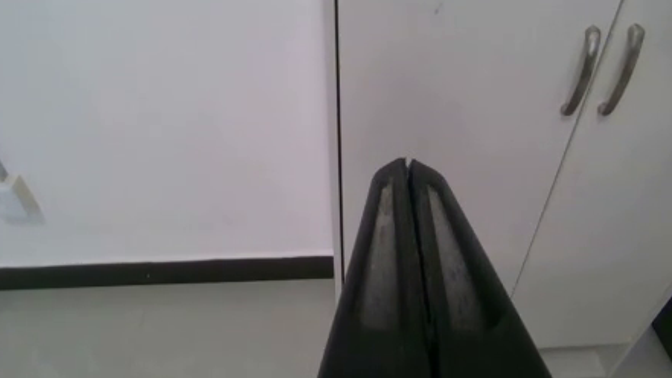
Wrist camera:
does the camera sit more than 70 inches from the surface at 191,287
No.
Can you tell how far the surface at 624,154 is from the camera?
Approx. 0.521 metres.
